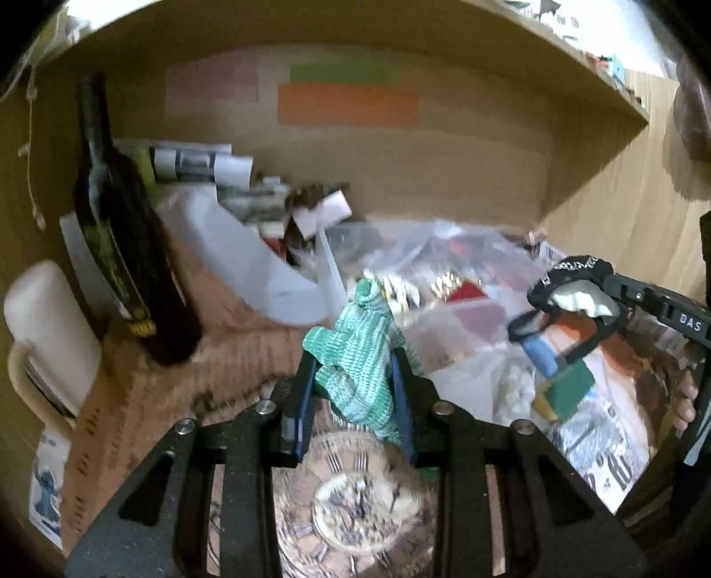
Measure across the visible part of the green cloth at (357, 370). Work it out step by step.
Physical size ≈ 3.2 cm
Opposite edges: (319, 388), (391, 355)
Apparent size = √((391 - 319)² + (388 - 355)²) = 79 px
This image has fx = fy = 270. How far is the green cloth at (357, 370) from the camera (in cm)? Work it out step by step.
Depth = focal length × physical size / apparent size = 270 × 3.2 / 79 = 10.9 cm
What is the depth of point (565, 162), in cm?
37.6
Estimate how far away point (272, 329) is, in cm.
27.8
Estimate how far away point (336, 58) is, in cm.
27.9
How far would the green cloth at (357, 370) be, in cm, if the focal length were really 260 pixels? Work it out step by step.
Depth = focal length × physical size / apparent size = 260 × 3.2 / 79 = 10.5 cm
